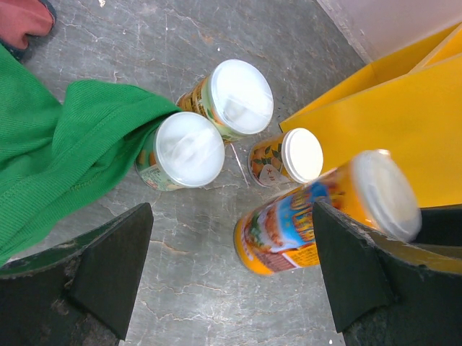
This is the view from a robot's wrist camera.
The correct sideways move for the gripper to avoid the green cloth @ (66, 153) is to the right.
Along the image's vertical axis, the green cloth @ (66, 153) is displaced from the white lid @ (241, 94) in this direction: down.
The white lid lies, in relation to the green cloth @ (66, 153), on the right side of it in the image.
